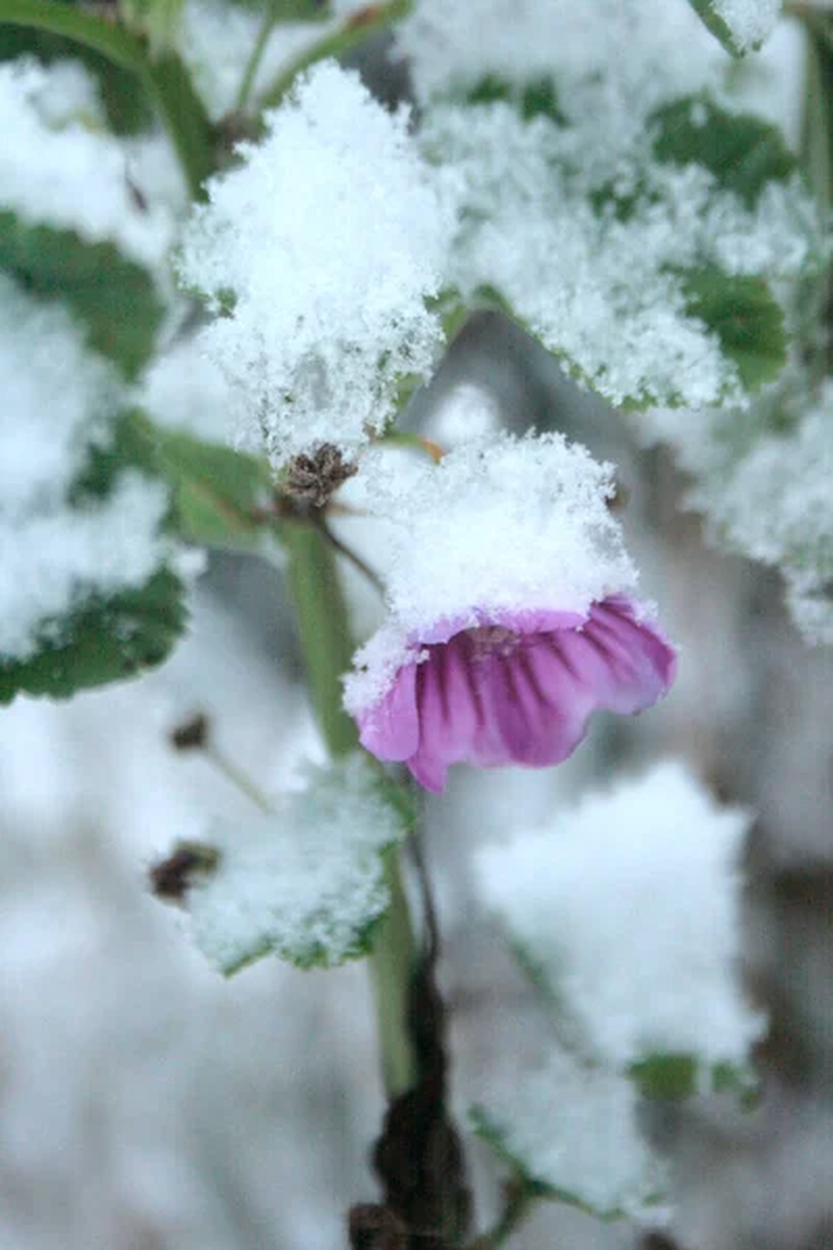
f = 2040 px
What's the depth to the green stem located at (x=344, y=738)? about 26.6 cm
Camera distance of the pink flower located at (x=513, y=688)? about 23.8 cm
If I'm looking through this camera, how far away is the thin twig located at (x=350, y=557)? about 23.8 cm
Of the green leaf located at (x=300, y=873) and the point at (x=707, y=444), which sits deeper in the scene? the point at (x=707, y=444)
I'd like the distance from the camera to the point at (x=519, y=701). about 23.9 cm
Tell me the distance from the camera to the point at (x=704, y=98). about 25.3 cm
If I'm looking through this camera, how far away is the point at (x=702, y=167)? about 25.1 cm
